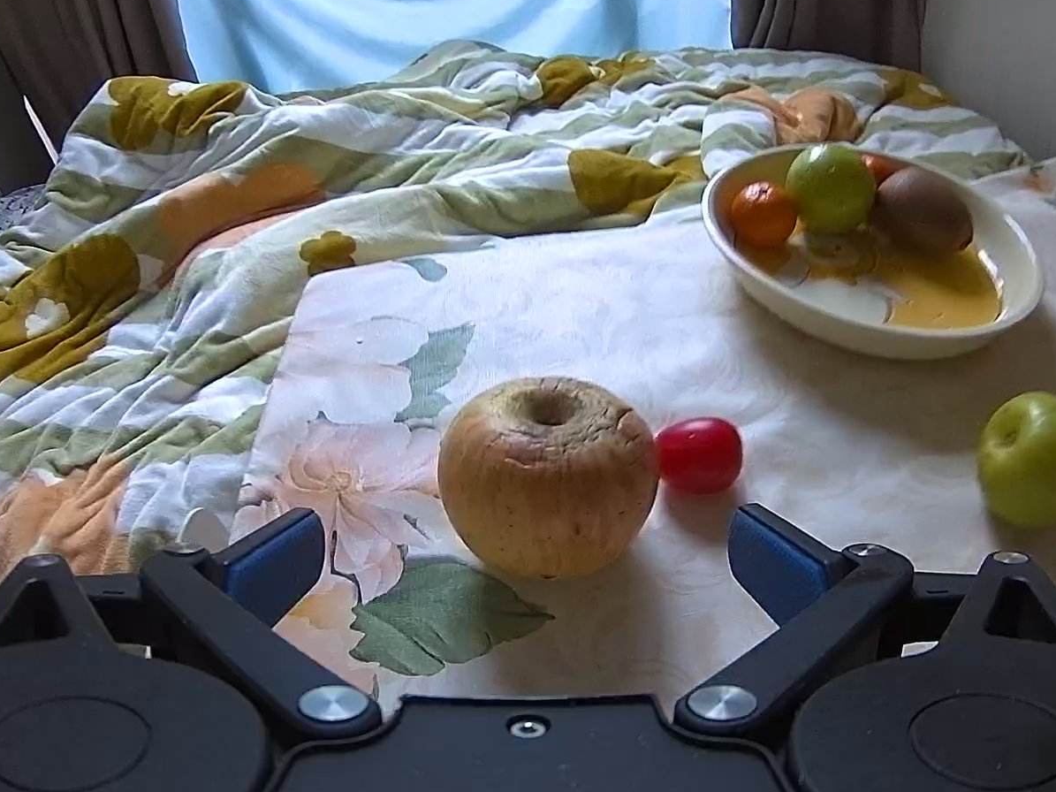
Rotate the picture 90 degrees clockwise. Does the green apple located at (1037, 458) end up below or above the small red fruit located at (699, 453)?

below

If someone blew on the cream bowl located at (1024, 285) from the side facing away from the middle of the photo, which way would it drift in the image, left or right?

left

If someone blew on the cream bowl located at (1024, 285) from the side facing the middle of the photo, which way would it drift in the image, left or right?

right

